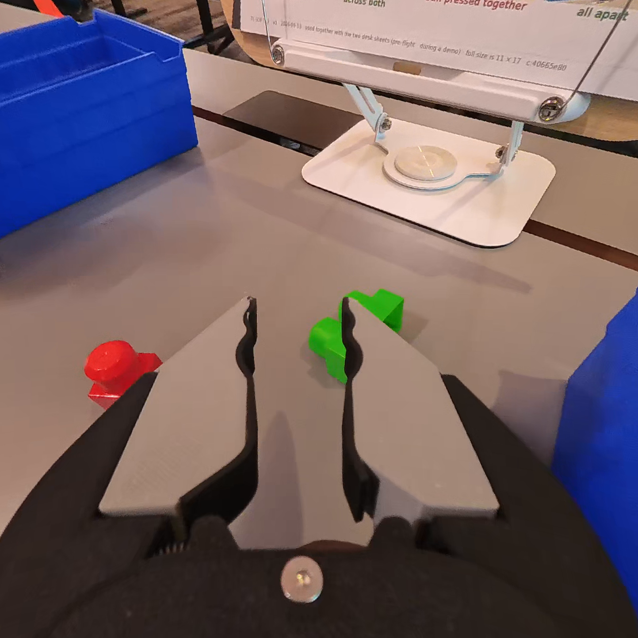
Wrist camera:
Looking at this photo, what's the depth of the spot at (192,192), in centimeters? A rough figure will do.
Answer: Estimated at 38 centimeters.
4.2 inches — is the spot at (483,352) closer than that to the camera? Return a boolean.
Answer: False
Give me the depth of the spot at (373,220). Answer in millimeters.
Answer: Its depth is about 346 millimeters.
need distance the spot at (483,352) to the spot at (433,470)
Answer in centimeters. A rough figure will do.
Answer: Roughly 21 centimeters.
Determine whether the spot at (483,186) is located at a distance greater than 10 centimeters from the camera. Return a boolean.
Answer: True
